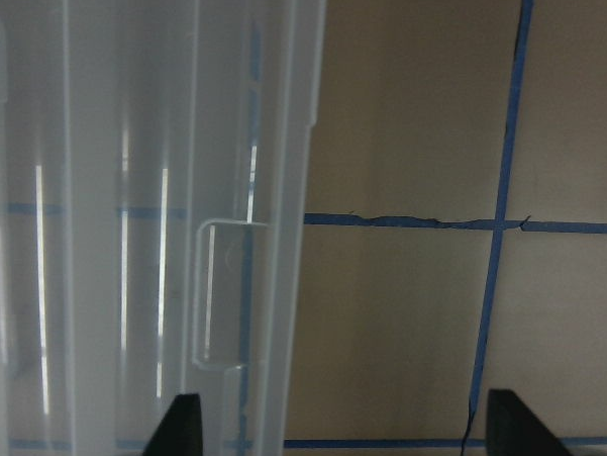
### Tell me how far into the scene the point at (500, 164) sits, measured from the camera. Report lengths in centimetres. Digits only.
41.5

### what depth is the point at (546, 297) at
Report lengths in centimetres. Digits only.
44.5

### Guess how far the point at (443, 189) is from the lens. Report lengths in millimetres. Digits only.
417

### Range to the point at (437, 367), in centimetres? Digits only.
45.4

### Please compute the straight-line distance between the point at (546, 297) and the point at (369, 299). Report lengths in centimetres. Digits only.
17.3

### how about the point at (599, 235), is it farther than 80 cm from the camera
No

